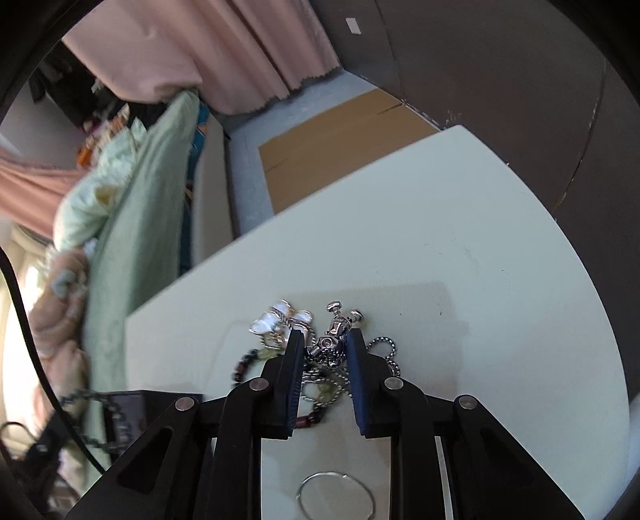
real distance point (313, 68) to point (249, 379) (centimeters) ... 150.0
point (313, 68) depth value (centimeters) ... 101.5
point (249, 379) z-depth (centimeters) ... 15.3
farther from camera (point (505, 349) vs point (416, 199)) ... point (416, 199)
camera-to-point (221, 104) distance (centimeters) ... 105.4
